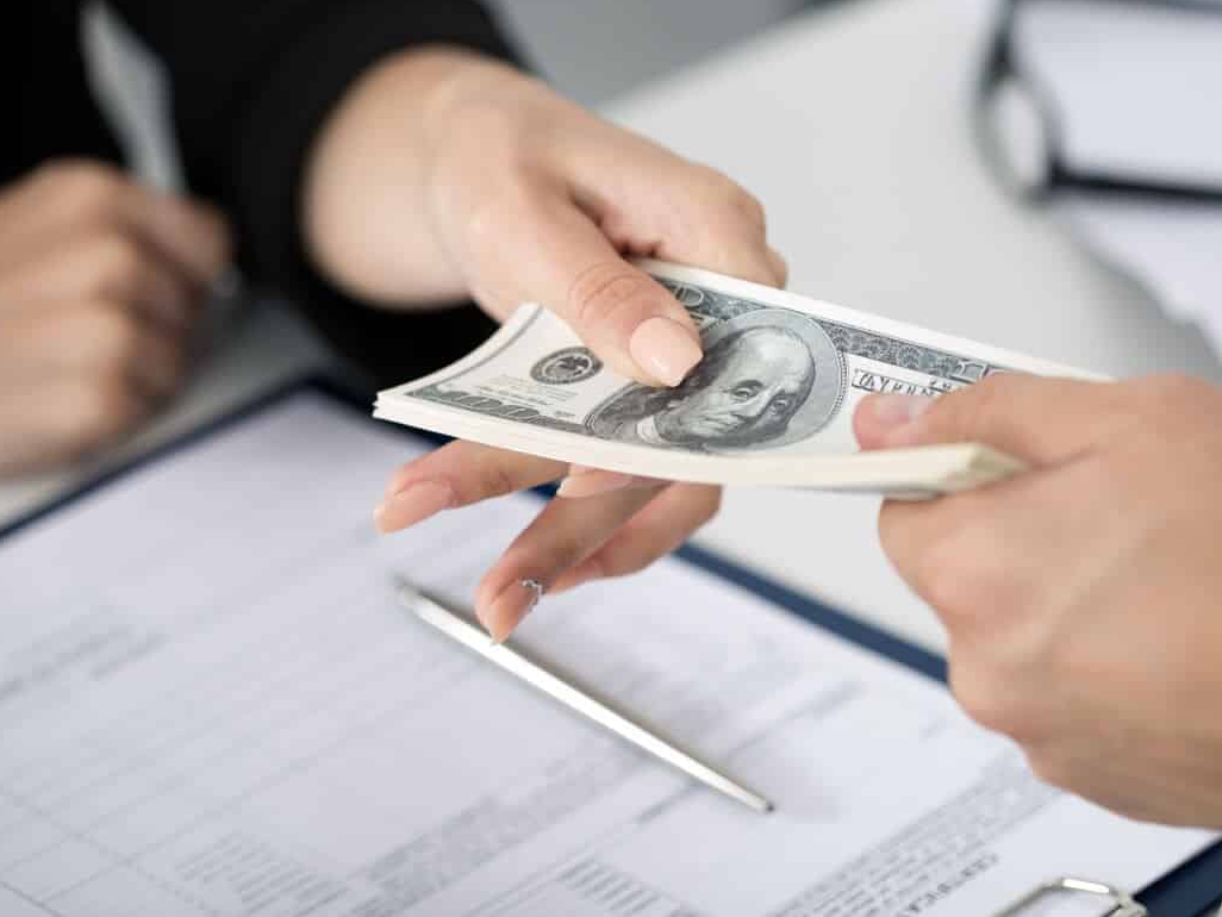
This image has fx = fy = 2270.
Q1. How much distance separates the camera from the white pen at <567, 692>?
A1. 48.0 cm.

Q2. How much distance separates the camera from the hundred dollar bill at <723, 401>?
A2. 46.1 cm.

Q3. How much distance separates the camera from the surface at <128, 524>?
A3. 55.8 cm.

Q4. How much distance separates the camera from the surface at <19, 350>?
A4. 60.6 cm.

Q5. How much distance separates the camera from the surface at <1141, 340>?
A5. 59.1 cm.

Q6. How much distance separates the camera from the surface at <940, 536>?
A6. 38.4 cm.

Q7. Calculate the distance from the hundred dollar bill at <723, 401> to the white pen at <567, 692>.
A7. 7.2 cm.

